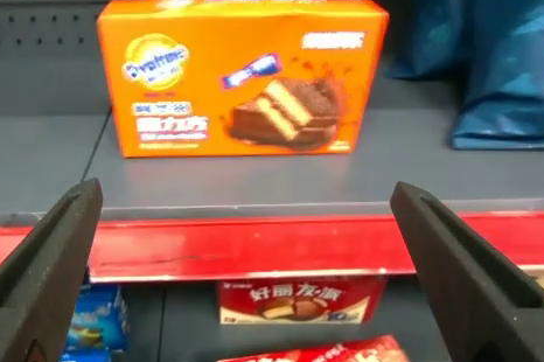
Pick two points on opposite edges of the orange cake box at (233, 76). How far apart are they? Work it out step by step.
Actual size ~ 17.8 cm
Opposite edges: (107, 78), (372, 75)
Size in pixels = sqrt((372 - 107)**2 + (78 - 75)**2) = 265 px
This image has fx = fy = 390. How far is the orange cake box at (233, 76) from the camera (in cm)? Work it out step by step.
Depth = focal length * actual size / size in pixels = 390 * 17.8 / 265 = 26.2 cm
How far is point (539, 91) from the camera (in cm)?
29.2
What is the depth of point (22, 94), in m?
0.38
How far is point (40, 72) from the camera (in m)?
0.42
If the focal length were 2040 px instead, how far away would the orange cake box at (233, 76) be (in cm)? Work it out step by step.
Depth = focal length * actual size / size in pixels = 2040 * 17.8 / 265 = 137.0 cm
